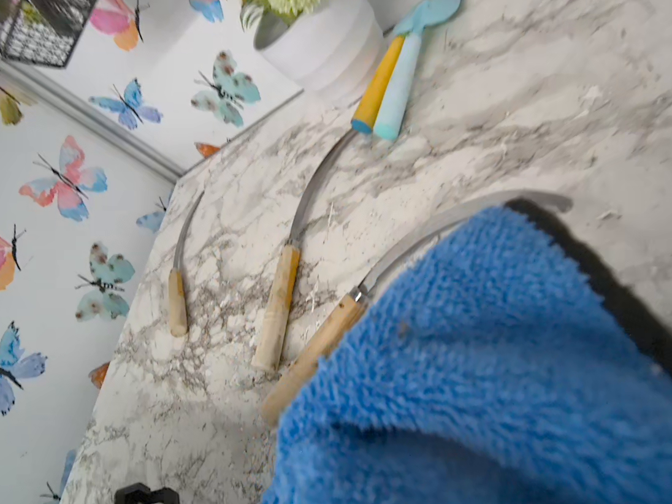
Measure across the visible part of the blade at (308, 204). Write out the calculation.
Actual size ≈ 13.4 cm
Endpoints: (289, 244), (344, 134)
Apparent size = √((344 − 289)² + (244 − 134)²) = 123 px
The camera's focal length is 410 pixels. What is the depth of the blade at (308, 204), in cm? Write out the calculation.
Depth = focal length × actual size / apparent size = 410 × 13.4 / 123 = 44.7 cm
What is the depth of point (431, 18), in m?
0.413
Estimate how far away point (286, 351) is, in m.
0.405
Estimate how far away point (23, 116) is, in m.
0.734
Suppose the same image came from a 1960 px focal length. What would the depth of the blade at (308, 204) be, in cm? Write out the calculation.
Depth = focal length × actual size / apparent size = 1960 × 13.4 / 123 = 213.5 cm
